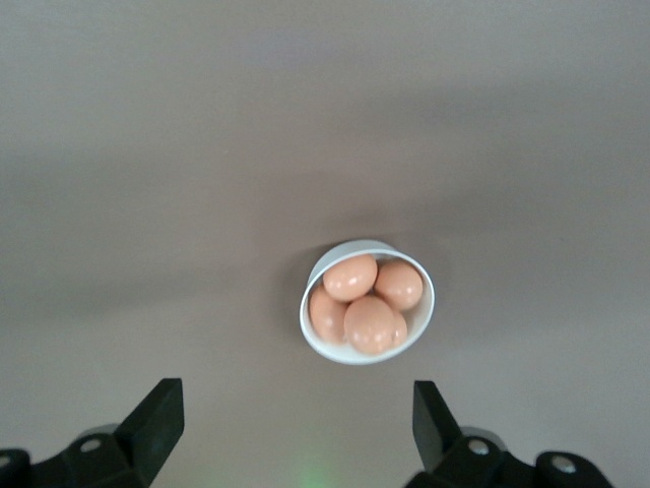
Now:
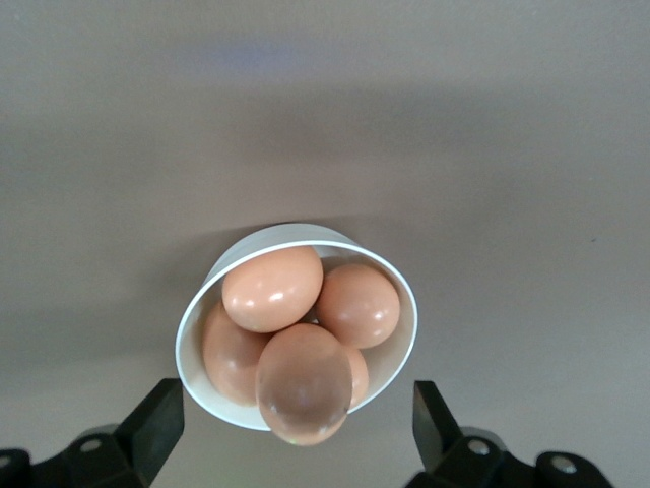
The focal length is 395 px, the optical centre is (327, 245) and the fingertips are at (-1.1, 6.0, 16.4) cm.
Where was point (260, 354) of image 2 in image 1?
[344, 315]
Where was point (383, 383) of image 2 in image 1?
[415, 334]
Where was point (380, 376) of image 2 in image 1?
[414, 329]
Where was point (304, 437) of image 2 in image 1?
[372, 356]
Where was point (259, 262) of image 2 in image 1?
[342, 263]
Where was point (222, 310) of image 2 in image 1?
[322, 291]
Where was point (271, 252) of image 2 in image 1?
[348, 257]
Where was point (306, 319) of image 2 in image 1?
[368, 295]
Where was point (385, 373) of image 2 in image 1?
[417, 328]
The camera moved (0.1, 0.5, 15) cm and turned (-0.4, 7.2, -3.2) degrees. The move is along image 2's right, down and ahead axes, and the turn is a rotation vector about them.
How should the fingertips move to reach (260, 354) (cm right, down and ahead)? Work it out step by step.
Same point in image 1: (344, 315)
Lens distortion: small
With the camera's turn undone = (344, 315) rotated by (0.4, -7.2, 3.2) degrees = (290, 312)
Shift in y = 312 − 354 = -42 px
Pixels from centre = 312 − 245 = 67 px
Depth = (focal length × move down − pixels from centre × move ahead) ÷ shift = (395 × 0.5 − 67 × 15) ÷ (-42) = (197.5 − 1005) ÷ (-42) = -807.5 ÷ (-42) = 19.2 cm
Right of the camera = (x − centre x) × depth ÷ focal length = (260 − 327) × 19.2 ÷ 395 = -3.3 cm
Down from the camera = (y − centre y) × depth ÷ focal length = (354 − 245) × 19.2 ÷ 395 = 5.3 cm
From the fingertips = (right, down, depth) − fingertips = (-3.3, 5.3, 19.2) − (-1.1, 6.0, 16.4) = (-2.2, -0.7, 2.8) cm
Between the fingers? no
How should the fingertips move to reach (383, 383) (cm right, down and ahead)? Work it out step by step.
Same point in image 1: (415, 334)
Lens distortion: small
With the camera's turn undone = (415, 334) rotated by (0.4, -7.2, 3.2) degrees = (359, 333)
Shift in y = 333 − 383 = -50 px
Pixels from centre = 333 − 245 = 88 px
Depth = (focal length × move down − pixels from centre × move ahead) ÷ shift = (395 × 0.5 − 88 × 15) ÷ (-50) = (197.5 − 1320) ÷ (-50) = -1122.5 ÷ (-50) = 22.4 cm
Right of the camera = (x − centre x) × depth ÷ focal length = (383 − 327) × 22.4 ÷ 395 = 3.2 cm
Down from the camera = (y − centre y) × depth ÷ focal length = (383 − 245) × 22.4 ÷ 395 = 7.8 cm
From the fingertips = (right, down, depth) − fingertips = (3.2, 7.8, 22.4) − (-1.1, 6.0, 16.4) = (4.3, 1.8, 6.0) cm
Between the fingers? no
